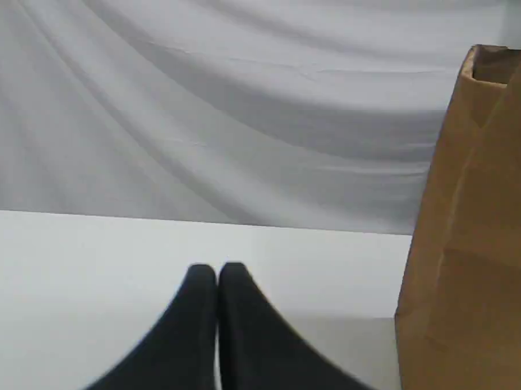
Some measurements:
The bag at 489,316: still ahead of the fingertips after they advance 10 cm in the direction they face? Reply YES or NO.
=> YES
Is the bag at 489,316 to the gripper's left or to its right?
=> right
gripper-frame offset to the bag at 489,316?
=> right by 18.4 cm, down by 13.4 cm, forward by 18.4 cm
